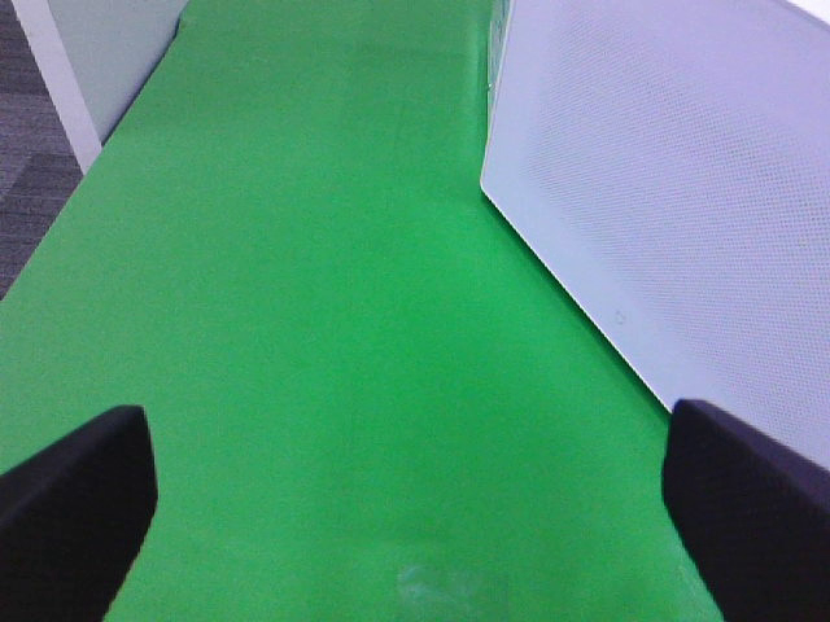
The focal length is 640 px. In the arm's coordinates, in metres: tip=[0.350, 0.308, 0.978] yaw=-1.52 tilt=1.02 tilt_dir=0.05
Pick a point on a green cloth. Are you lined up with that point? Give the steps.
Green cloth: at (326, 325)
Spot straight below the gripper: below the picture
Offset right in the picture ≈ -0.055 m
Offset up in the picture ≈ 0.210 m
Picture right, in the arm's axes = (cos(yaw), sin(yaw)) = (cos(-1.52), sin(-1.52)) = (0.051, -0.999)
Picture up, in the arm's axes = (-sin(yaw), cos(yaw)) = (0.999, 0.051)
Move = offset right × picture right + offset up × picture up = -0.055 × (0.051, -0.999) + 0.210 × (0.999, 0.051) = (0.207, 0.066) m
New position = tip + move = (0.350, 0.308) + (0.207, 0.066) = (0.557, 0.374) m
Distance to move = √(0.207² + 0.066²) = 0.217 m
Lined up (within 0.02 m)? 0.217 ≥ 0.02, so no
